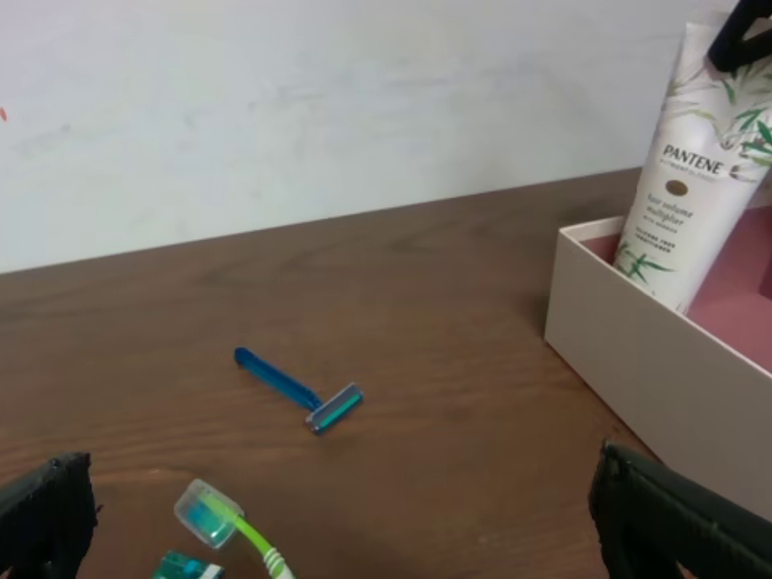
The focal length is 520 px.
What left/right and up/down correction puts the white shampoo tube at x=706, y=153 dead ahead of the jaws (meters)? 0.190 right, 0.019 up
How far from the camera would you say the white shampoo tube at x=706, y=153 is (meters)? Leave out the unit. 0.262
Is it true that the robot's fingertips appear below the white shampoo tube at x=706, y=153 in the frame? yes
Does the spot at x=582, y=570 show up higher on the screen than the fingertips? no
